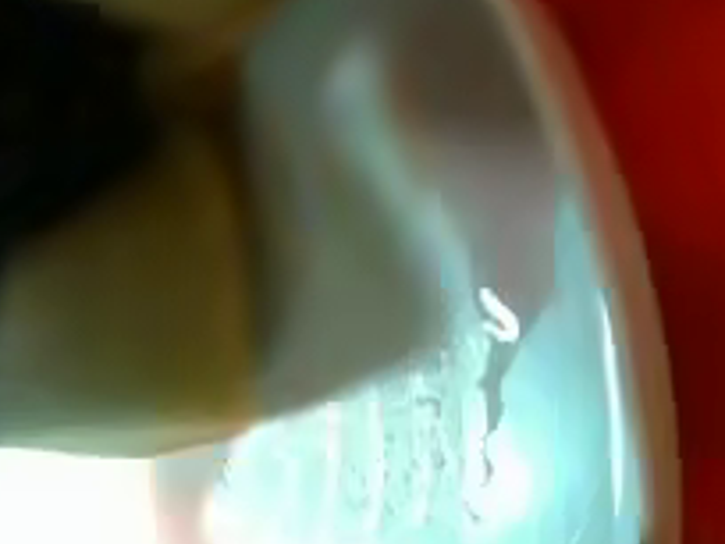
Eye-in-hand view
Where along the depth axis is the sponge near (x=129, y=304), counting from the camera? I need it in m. Maybe 0.137 metres.
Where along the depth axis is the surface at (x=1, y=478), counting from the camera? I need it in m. Maybe 0.182 metres.
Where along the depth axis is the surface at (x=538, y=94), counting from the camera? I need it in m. Maybe 0.108 metres.
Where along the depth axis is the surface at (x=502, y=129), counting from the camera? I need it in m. Maybe 0.115 metres.
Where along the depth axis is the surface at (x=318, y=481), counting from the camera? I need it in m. Maybe 0.143 metres.
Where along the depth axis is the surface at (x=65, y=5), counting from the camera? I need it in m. Maybe 0.133 metres.
